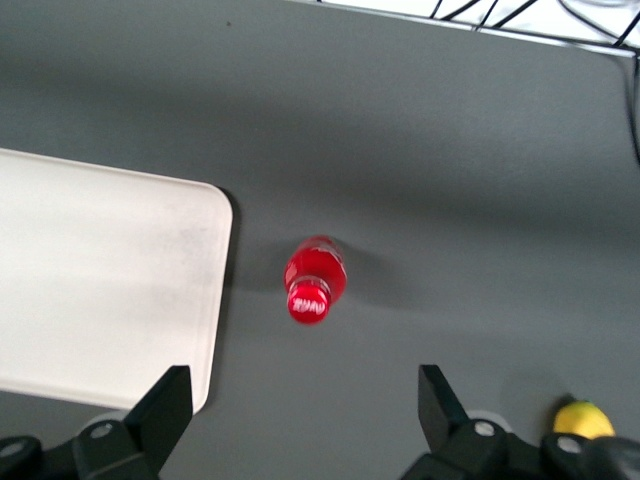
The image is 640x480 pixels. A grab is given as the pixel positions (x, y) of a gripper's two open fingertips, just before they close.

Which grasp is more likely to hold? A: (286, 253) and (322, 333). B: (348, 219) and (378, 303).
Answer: A

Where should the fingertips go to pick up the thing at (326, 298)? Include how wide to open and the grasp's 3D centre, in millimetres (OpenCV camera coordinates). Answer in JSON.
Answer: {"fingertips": [[275, 282], [345, 287]], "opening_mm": 48, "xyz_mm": [-10, 31, 266]}

